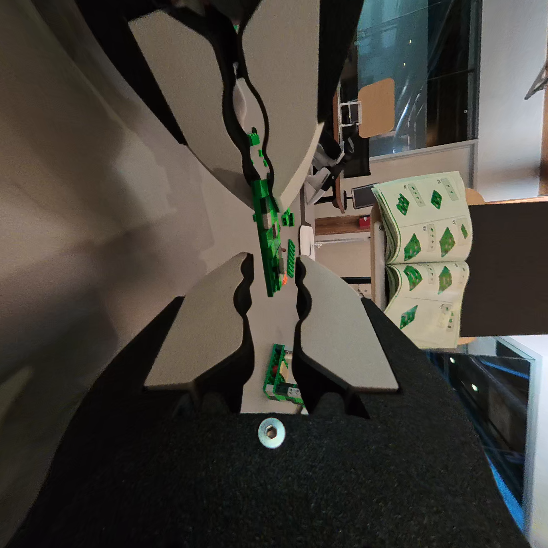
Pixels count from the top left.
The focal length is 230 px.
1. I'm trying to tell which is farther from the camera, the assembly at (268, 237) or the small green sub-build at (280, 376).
small green sub-build
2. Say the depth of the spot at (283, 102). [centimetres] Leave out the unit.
9.1
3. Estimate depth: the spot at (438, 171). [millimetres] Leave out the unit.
3339
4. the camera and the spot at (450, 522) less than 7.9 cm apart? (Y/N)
Y.
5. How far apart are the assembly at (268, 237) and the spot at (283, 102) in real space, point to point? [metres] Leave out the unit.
0.058
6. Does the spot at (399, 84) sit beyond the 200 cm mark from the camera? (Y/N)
Y.
